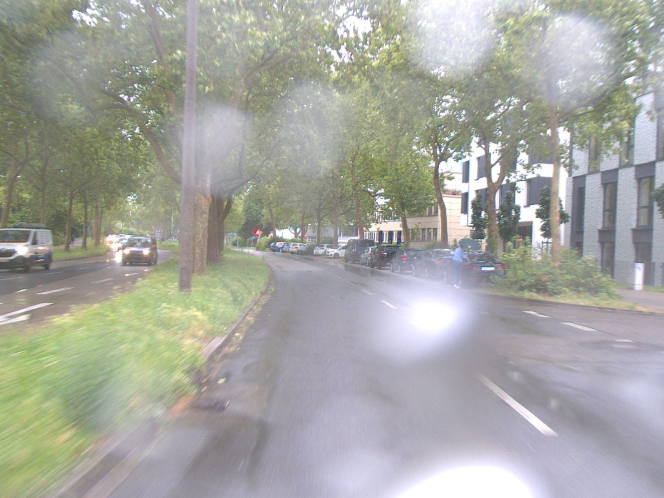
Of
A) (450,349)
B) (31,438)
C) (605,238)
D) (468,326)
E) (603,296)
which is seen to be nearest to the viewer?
(31,438)

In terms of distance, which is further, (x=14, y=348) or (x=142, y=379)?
(x=14, y=348)

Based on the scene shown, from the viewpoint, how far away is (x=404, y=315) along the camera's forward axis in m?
16.1

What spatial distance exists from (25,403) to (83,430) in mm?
495

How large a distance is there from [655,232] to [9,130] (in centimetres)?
3663

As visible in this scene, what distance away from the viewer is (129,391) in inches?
245

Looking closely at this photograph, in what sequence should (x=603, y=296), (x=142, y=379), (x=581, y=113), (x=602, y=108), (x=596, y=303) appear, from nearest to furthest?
(x=142, y=379), (x=596, y=303), (x=603, y=296), (x=602, y=108), (x=581, y=113)

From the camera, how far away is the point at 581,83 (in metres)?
27.4

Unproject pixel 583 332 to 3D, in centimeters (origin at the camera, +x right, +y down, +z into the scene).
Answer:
(480, 151, 1379)

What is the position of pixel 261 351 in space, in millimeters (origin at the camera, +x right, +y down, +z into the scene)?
(-1028, 1419, 10751)

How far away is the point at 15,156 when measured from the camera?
45723mm

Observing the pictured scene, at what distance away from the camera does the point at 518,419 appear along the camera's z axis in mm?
6577

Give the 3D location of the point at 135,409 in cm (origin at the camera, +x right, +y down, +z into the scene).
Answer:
(-160, 125, 606)

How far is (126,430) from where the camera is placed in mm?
5619

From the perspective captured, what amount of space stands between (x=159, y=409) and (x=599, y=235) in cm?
4374

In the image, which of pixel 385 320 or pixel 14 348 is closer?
pixel 14 348

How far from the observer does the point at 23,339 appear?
8.21m

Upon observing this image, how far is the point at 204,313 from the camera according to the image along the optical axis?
12.6m

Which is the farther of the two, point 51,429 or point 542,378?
point 542,378

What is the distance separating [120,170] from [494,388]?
2214 inches

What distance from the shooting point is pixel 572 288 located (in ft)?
73.8

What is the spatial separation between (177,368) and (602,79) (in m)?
23.1

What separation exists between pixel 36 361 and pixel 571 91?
24.8 metres
